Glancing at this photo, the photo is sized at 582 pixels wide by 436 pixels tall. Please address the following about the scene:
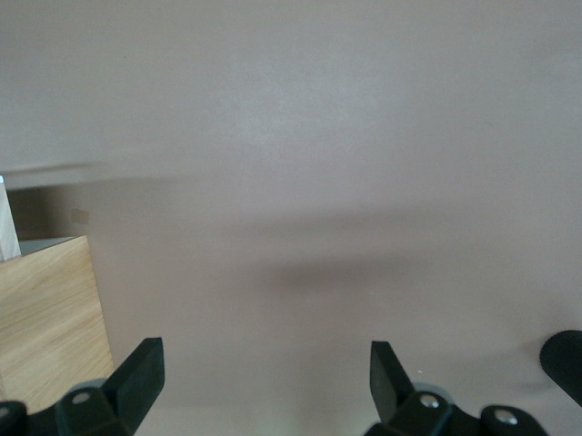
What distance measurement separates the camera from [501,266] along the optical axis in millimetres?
548

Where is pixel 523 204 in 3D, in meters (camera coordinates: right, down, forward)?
(0.348, -0.022, 0.528)

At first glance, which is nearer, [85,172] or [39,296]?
[39,296]

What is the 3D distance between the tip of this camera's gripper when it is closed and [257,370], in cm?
48.9

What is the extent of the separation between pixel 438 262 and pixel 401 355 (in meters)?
0.170

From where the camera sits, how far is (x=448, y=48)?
1.615 ft

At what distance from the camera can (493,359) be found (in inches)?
22.76

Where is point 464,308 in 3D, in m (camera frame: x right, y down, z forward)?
(0.276, 0.144, 0.564)

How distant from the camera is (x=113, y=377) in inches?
4.63

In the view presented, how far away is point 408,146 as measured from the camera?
0.521 metres

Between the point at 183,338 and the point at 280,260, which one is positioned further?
the point at 183,338

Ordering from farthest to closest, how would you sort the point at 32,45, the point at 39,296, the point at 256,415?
the point at 256,415
the point at 32,45
the point at 39,296

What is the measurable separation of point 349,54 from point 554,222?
399 millimetres

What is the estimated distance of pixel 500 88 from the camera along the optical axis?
0.498 m

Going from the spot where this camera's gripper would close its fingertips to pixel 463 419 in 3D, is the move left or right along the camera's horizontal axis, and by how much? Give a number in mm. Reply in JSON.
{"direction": "right", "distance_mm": 61}

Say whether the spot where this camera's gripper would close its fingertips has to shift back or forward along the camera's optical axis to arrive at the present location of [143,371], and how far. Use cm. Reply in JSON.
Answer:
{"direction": "back", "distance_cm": 3.5}

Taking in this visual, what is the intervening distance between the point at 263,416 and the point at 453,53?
66.4 cm

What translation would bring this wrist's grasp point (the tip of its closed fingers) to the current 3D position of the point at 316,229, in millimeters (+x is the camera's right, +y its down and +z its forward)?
(46, -44, 389)

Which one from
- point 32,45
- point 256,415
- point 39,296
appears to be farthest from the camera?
point 256,415

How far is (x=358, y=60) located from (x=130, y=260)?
1.558 ft

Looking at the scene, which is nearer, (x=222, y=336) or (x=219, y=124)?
(x=219, y=124)

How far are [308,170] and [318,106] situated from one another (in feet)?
0.310

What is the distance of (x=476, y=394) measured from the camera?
59.2 centimetres

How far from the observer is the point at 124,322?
0.603 metres

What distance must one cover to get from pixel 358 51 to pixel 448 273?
14.36 inches

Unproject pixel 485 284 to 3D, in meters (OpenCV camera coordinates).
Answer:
(0.305, 0.104, 0.555)

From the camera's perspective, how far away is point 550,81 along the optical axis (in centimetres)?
49.3
